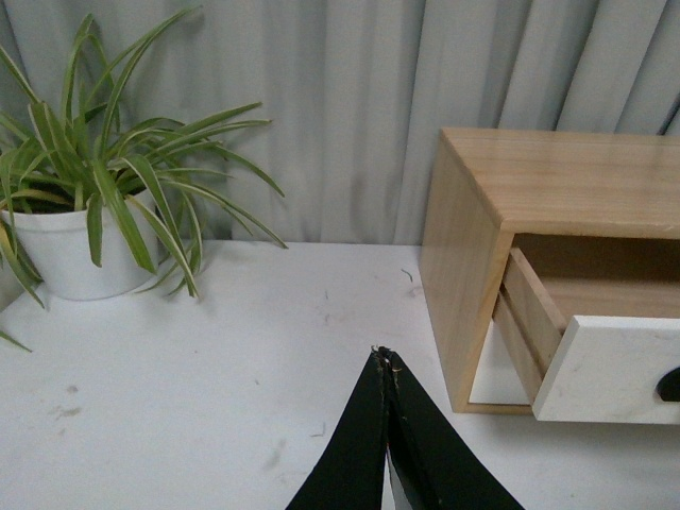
white pot position in the image: x=64, y=250
the point at x=152, y=355 depth from viewpoint: 47 cm
the point at x=497, y=305 distance from viewpoint: 34 cm
